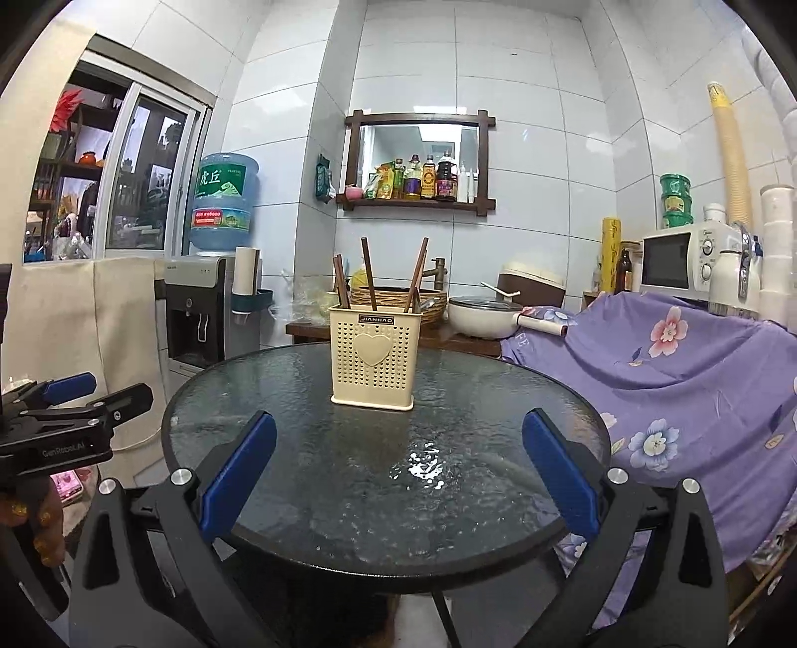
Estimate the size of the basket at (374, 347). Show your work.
True size ≈ 13.1 cm
Opposite edges: (331, 352), (415, 360)
Apparent size = √((415 - 331)² + (360 - 352)²) = 84 px
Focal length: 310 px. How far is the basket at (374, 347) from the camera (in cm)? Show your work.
Depth = focal length × true size / apparent size = 310 × 13.1 / 84 = 48.3 cm
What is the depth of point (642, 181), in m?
0.962
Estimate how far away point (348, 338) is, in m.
0.464
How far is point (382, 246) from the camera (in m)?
1.498
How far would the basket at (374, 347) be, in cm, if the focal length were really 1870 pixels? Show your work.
Depth = focal length × true size / apparent size = 1870 × 13.1 / 84 = 291.6 cm
